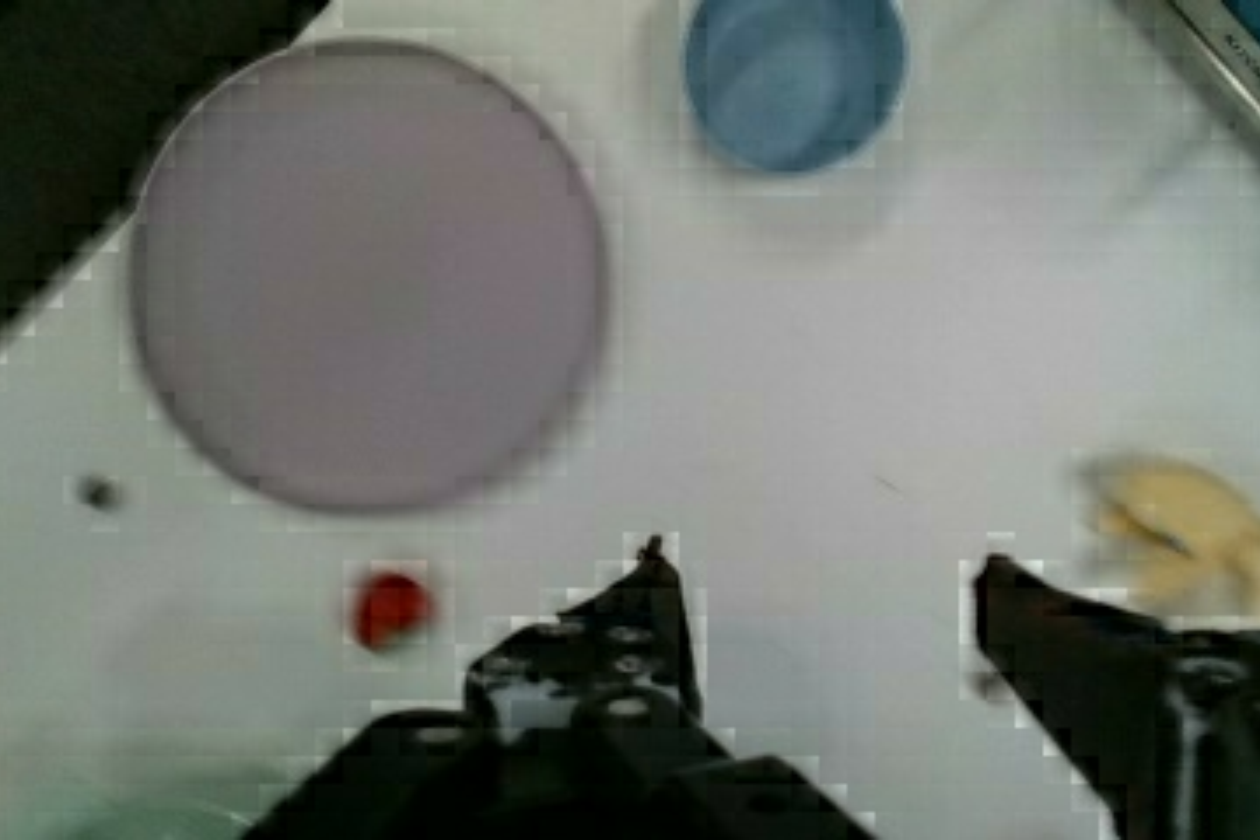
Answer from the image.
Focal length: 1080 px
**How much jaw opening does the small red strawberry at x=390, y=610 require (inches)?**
I'd say 1.5 inches.

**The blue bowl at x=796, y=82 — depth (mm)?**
Somewhere near 537 millimeters.

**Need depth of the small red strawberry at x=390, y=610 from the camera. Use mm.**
Maybe 535 millimeters.

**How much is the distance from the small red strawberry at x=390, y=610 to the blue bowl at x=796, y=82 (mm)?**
331 millimeters or so.

